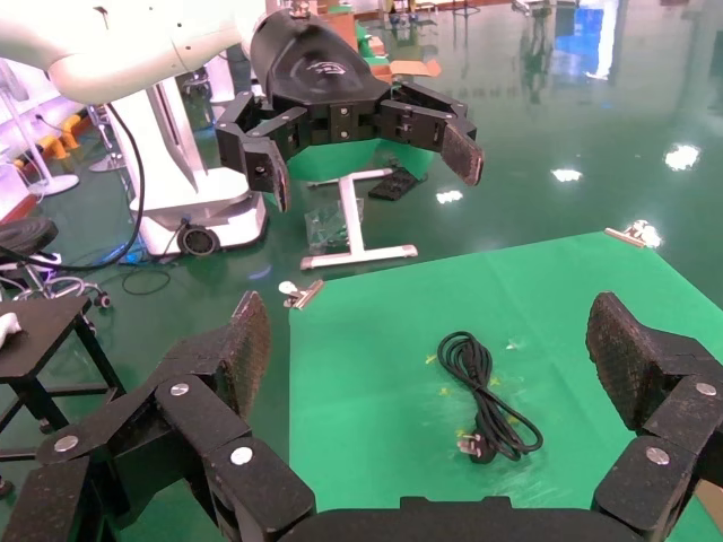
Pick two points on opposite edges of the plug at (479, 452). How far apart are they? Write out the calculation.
Actual size: about 3.7 cm
Opposite edges: (464, 435), (489, 462)
Size in pixels = sqrt((489 - 464)^2 + (462 - 435)^2) = 37 px
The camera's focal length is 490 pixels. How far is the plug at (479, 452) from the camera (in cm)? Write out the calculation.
Distance from the camera = focal length * actual size / size in pixels = 490 * 3.7 / 37 = 49.0 cm
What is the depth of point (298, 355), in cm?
64.2
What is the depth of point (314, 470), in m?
0.499
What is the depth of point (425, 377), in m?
0.600
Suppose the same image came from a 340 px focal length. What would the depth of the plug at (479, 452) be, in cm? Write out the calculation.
Distance from the camera = focal length * actual size / size in pixels = 340 * 3.7 / 37 = 34.0 cm
